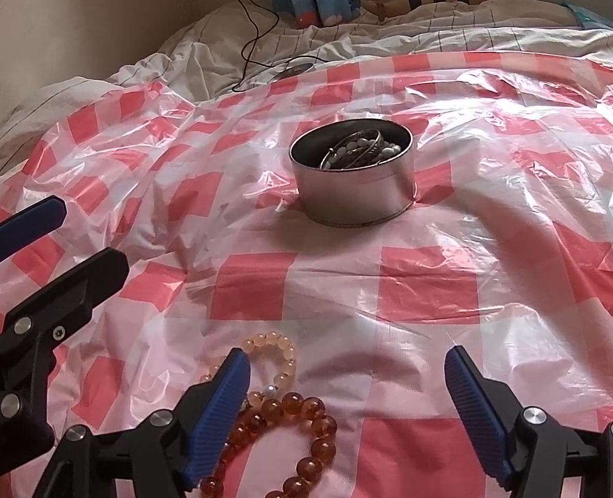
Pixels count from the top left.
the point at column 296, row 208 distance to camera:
27 cm
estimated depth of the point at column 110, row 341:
21 cm
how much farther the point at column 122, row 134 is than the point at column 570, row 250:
32 cm
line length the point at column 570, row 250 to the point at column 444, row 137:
18 cm
